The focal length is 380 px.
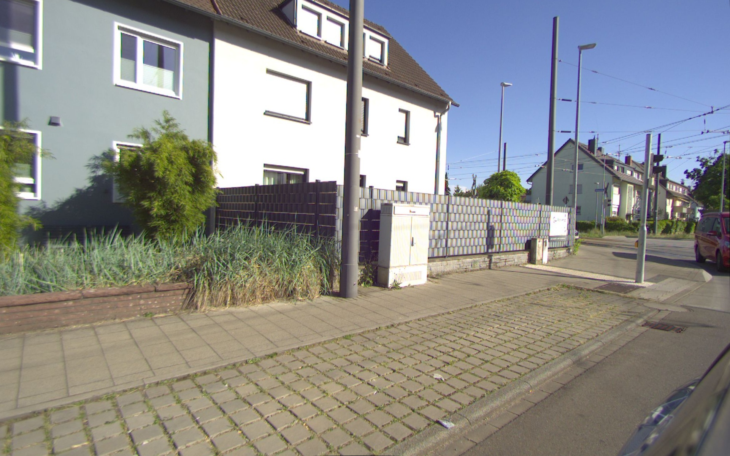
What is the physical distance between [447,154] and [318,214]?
12353mm

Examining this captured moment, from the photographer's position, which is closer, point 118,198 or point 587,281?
point 118,198

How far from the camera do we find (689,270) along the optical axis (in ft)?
35.5

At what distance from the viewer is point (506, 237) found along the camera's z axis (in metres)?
10.9

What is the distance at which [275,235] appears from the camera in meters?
7.16

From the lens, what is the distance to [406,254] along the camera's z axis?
24.2 feet

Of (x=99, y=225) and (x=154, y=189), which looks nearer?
(x=154, y=189)

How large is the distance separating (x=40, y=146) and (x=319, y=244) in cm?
724

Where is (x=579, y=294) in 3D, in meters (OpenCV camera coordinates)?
(4.41, 1.37, 7.59)

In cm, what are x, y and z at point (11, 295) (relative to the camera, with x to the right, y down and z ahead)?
(-385, 76, 418)

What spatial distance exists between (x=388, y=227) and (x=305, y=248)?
170 centimetres

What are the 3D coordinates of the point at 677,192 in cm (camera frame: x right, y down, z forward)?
(5882, -559, 6995)

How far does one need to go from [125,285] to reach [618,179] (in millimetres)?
56199

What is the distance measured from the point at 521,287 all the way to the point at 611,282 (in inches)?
110

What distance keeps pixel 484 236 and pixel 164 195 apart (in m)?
7.88

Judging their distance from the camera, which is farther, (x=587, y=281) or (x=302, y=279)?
(x=587, y=281)

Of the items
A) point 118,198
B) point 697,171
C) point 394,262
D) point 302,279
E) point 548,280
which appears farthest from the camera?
point 697,171

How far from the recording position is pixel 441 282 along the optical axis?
309 inches

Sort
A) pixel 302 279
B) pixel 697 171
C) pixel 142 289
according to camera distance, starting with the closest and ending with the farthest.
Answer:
1. pixel 142 289
2. pixel 302 279
3. pixel 697 171

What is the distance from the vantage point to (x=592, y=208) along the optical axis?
4882 centimetres

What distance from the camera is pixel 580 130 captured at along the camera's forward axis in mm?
16110

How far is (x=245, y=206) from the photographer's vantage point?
957 cm

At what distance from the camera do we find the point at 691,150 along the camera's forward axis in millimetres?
23565
